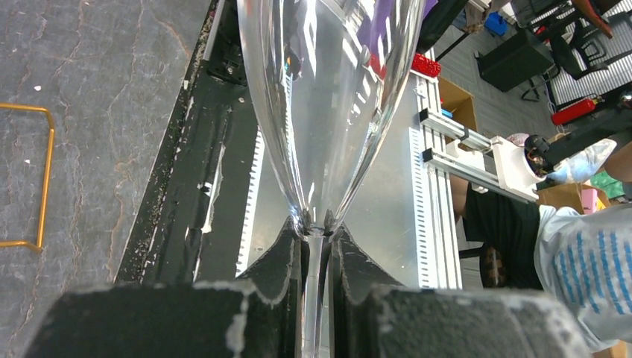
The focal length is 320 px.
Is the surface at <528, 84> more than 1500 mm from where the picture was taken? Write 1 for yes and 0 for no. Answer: 1
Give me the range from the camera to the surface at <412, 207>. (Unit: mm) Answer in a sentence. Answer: The depth is 671 mm.
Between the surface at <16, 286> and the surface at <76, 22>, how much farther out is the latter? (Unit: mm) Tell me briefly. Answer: Estimated 119 mm.
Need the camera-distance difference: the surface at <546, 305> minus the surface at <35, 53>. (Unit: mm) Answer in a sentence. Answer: Depth difference is -376 mm.
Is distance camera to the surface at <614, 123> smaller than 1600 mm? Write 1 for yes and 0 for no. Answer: 1
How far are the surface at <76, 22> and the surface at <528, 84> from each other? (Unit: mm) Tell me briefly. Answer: ~3890 mm
